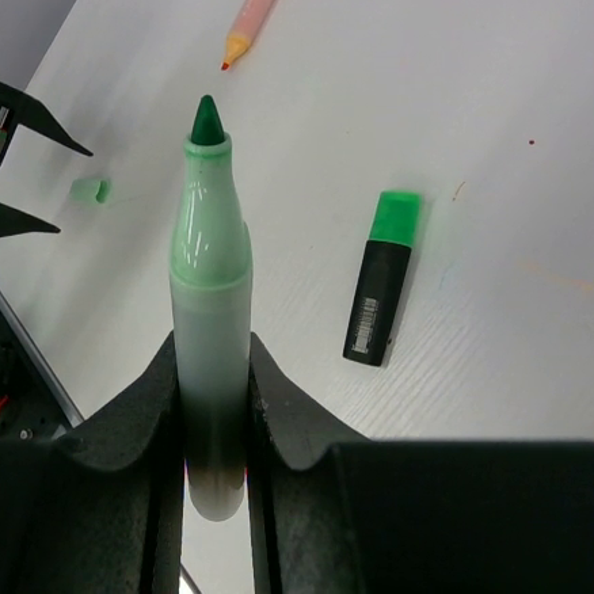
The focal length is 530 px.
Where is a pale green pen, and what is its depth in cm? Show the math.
Location: (209, 255)
Edge pixels: (172, 308), (250, 308)
Apparent size = 250 - 172 = 78 px
Actual size ~ 1.3 cm
Distance = focal length * actual size / apparent size = 530 * 1.3 / 78 = 8.8 cm
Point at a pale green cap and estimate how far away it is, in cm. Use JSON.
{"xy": [91, 189], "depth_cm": 49.4}
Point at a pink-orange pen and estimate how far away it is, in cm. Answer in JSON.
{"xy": [258, 7], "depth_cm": 43.4}
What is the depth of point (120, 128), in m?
0.513
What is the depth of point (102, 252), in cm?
48.4
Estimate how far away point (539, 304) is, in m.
0.274
